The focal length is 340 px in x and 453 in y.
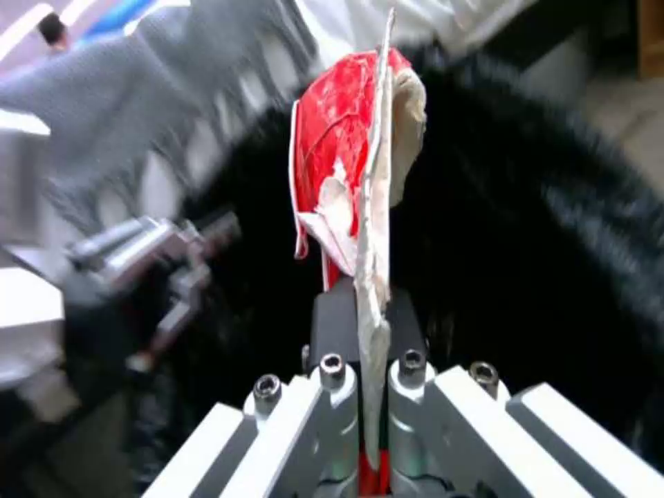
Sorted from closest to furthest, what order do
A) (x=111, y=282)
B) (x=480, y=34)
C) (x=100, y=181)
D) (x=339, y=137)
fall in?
(x=339, y=137), (x=111, y=282), (x=100, y=181), (x=480, y=34)

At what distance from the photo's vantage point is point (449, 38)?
686 mm

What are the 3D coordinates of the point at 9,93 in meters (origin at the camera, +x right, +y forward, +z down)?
(-0.393, 0.412, -0.138)

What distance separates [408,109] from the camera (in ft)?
0.365

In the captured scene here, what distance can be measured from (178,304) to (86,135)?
368 millimetres

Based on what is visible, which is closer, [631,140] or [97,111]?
[97,111]

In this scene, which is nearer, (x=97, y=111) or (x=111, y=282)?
(x=111, y=282)

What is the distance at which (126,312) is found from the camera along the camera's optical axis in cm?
16.0

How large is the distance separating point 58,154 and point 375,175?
492 millimetres

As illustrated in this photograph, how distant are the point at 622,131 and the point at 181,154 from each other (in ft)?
3.424

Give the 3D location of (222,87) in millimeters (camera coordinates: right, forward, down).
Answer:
(-162, 500, -174)

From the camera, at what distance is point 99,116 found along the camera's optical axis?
17.59 inches

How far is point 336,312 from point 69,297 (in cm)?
13.1

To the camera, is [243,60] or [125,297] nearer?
[125,297]

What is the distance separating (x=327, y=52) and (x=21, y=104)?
0.408 metres

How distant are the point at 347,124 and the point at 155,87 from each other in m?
0.451

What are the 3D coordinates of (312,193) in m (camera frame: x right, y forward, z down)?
(-0.008, 0.134, -0.015)

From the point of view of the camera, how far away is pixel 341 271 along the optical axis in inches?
4.56

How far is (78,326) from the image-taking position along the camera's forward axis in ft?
0.502

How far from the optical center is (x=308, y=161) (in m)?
0.137

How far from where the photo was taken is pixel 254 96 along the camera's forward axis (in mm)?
518

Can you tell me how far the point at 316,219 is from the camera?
0.121 meters

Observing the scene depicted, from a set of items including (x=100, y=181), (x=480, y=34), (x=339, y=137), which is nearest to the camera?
(x=339, y=137)
